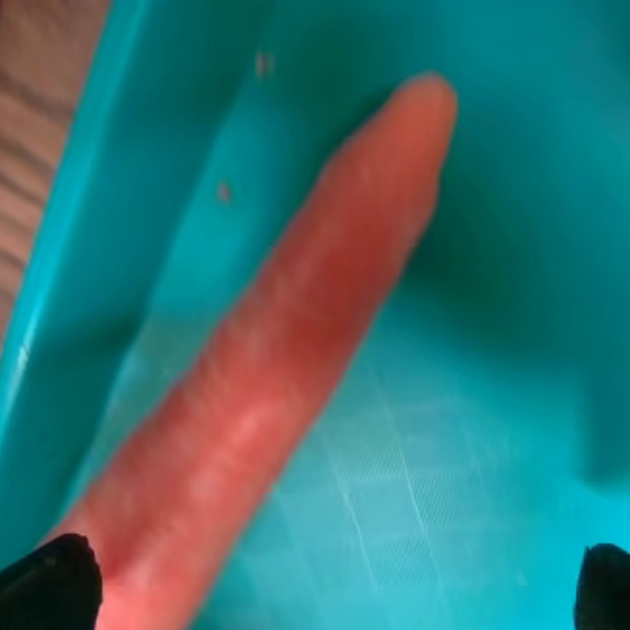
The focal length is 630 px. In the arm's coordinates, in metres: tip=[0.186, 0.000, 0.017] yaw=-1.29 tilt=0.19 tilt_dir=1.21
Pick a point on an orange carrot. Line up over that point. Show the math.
Orange carrot: at (164, 513)
Where the gripper would land: (355, 478)
Gap right in the picture ~ -0.033 m
Gap up in the picture ~ -0.003 m
Picture right, in the arm's axes = (cos(yaw), sin(yaw)) = (cos(-1.29), sin(-1.29)) = (0.277, -0.961)
Picture up, in the arm's axes = (-sin(yaw), cos(yaw)) = (0.961, 0.277)
Move = gap right * picture right + gap up * picture up = -0.033 * (0.277, -0.961) + (-0.003) * (0.961, 0.277) = (-0.012, 0.031) m
Target = tip + move = (0.186, 0.000) + (-0.012, 0.031) = (0.174, 0.031) m
Distance to move = sqrt((-0.012)**2 + 0.031**2) = 0.033 m
Lined up to begin with (within 0.02 m)? 0.033 >= 0.02, so no
